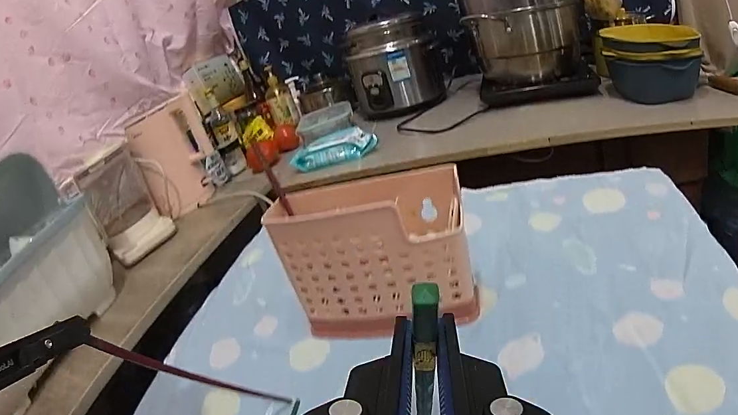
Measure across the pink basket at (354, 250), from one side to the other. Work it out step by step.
True size ≈ 16.0 cm
Edge pixels: (357, 180), (382, 335)
Apparent size = sqrt((382 - 357)^2 + (335 - 180)^2) = 157 px
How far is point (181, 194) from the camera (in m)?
0.79
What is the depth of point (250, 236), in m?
0.79
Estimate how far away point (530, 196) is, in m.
0.58
